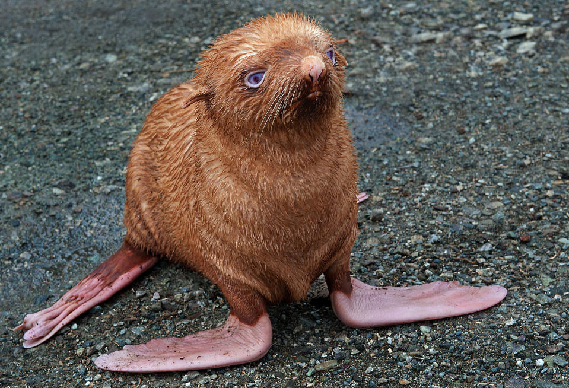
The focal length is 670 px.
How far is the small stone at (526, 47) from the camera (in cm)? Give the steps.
Opposite edges: (516, 49), (535, 45)
Real span ≈ 18.5 cm
Span in pixels = √((535 - 516)² + (49 - 45)²) = 19 px
Distance = focal length · real span / span in pixels = 670 · 18.5 / 19 = 652.4 cm
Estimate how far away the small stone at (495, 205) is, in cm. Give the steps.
Opposite edges: (485, 207), (503, 203)
Real span ≈ 12.4 cm
Span in pixels = √((503 - 485)² + (207 - 203)²) = 18 px
Distance = focal length · real span / span in pixels = 670 · 12.4 / 18 = 461.6 cm
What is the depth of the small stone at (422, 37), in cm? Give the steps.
Opposite edges: (411, 39), (436, 36)
Real span ≈ 26.6 cm
Span in pixels = √((436 - 411)² + (39 - 36)²) = 25 px
Distance = focal length · real span / span in pixels = 670 · 26.6 / 25 = 712.9 cm
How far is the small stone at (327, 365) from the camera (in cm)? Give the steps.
Opposite edges: (314, 368), (337, 362)
Real span ≈ 12.0 cm
Span in pixels = √((337 - 314)² + (368 - 362)²) = 24 px
Distance = focal length · real span / span in pixels = 670 · 12.0 / 24 = 335.0 cm
